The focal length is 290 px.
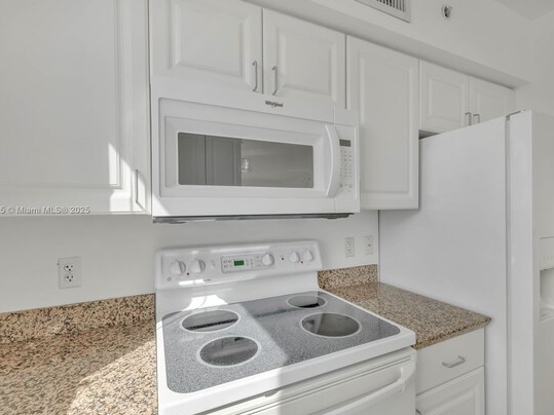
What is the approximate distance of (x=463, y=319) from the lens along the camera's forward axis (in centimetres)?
117

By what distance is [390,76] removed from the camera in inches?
54.4

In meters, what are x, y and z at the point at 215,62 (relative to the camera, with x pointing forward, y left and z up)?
(1.06, 0.22, 0.52)

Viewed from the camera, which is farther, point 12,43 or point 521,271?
point 521,271

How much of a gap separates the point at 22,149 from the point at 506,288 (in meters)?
1.70

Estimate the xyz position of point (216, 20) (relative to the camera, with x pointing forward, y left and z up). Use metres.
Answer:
(1.06, 0.21, 0.67)

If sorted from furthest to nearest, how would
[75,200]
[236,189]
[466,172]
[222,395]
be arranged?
[466,172], [236,189], [75,200], [222,395]

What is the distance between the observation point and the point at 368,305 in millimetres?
1345

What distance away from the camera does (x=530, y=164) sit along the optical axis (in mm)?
1053

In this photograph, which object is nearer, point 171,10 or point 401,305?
point 171,10

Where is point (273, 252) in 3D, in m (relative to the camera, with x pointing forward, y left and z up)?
(1.41, 0.01, -0.22)

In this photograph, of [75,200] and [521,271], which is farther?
[521,271]

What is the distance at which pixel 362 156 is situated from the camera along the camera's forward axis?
1.32 metres

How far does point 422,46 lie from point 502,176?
733 mm

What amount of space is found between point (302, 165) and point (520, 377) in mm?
1170

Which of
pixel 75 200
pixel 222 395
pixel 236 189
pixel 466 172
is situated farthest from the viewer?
pixel 466 172

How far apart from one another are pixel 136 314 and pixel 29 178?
67cm

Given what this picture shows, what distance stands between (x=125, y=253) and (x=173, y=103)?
663mm

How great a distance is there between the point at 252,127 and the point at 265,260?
615mm

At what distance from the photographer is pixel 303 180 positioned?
1.17 m

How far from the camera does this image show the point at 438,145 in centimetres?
141

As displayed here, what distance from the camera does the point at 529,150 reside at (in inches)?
41.6

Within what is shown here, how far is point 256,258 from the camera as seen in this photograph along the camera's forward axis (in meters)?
1.37
